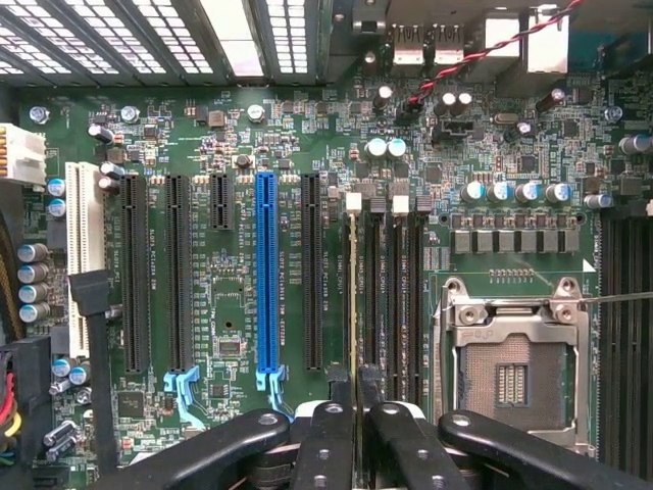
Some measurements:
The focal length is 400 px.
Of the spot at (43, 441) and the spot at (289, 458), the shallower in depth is the spot at (289, 458).
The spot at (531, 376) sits 19.0 cm from the camera.
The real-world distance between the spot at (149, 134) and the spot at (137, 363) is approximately 10.5 cm.
